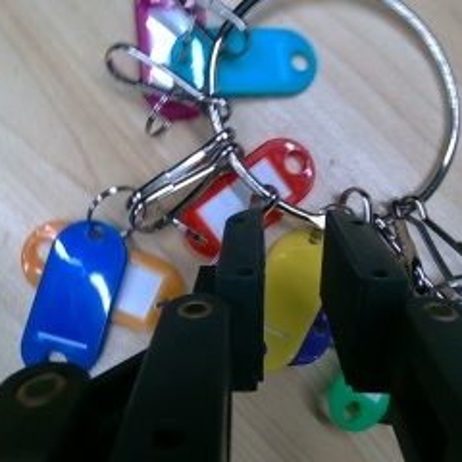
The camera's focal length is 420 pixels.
Figure out the length of the blue tag @ [81, 274].

Roughly 37 mm.

open gripper how much for the blue tag @ [81, 274]?

It measures about 20 mm.

